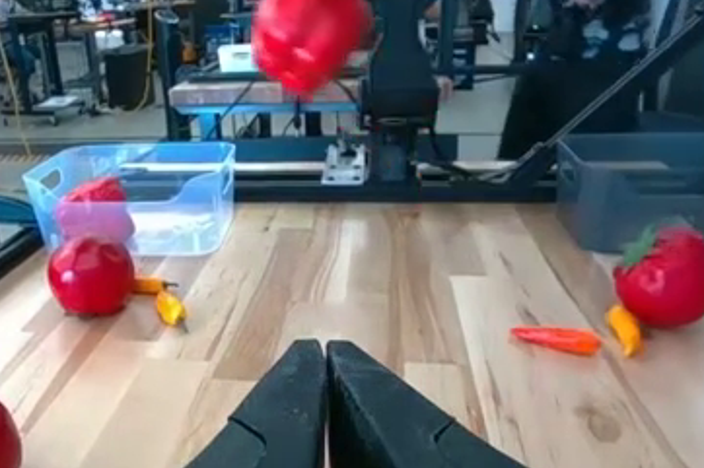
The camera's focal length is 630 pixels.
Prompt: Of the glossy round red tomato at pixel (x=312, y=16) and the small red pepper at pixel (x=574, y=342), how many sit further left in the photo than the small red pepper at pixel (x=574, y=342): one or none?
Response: one

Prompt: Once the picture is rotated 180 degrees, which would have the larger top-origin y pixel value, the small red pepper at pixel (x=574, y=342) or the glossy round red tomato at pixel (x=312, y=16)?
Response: the glossy round red tomato

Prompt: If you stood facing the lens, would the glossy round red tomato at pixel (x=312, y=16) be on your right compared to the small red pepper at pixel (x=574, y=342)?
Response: yes

